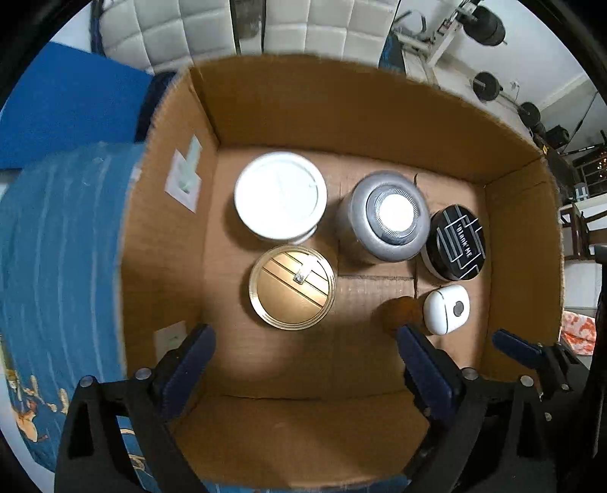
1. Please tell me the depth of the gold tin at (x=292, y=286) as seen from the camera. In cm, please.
Its depth is about 16.6 centimeters.
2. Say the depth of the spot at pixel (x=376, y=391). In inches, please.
Maybe 7.6 inches.
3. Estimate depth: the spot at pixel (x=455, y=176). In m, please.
The spot at pixel (x=455, y=176) sits about 0.217 meters away.
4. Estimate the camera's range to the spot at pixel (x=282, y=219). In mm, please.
Around 158 millimeters.
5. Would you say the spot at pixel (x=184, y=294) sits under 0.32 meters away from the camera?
Yes
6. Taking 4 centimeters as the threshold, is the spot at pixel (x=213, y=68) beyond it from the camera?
Yes
